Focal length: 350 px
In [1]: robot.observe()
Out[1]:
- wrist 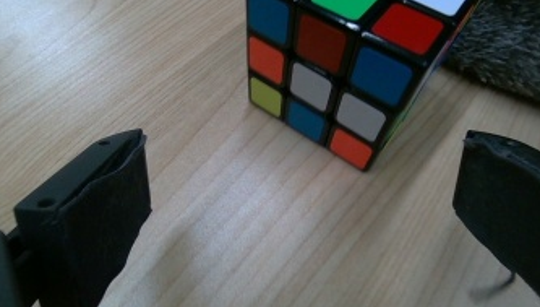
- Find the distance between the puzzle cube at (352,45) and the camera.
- Approximately 8.1 centimetres.
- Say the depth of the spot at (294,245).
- Approximately 11.7 centimetres.
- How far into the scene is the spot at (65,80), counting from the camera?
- Approximately 14.9 centimetres.
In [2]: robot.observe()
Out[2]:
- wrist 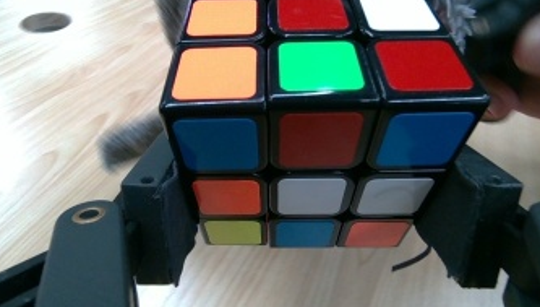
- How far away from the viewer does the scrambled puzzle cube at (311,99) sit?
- Approximately 6.6 centimetres.
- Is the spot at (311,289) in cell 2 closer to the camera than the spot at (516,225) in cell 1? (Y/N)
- N.
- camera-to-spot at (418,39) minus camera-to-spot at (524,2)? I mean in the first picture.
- Approximately -7.7 centimetres.
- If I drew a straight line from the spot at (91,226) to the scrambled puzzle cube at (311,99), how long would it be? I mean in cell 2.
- Approximately 4.8 centimetres.
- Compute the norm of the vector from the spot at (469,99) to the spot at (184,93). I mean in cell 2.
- Approximately 5.4 centimetres.
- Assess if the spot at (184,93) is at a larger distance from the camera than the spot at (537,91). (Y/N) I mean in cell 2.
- N.
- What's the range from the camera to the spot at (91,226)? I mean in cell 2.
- Approximately 6.6 centimetres.
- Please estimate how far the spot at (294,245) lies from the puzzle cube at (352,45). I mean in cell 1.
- Approximately 6.7 centimetres.
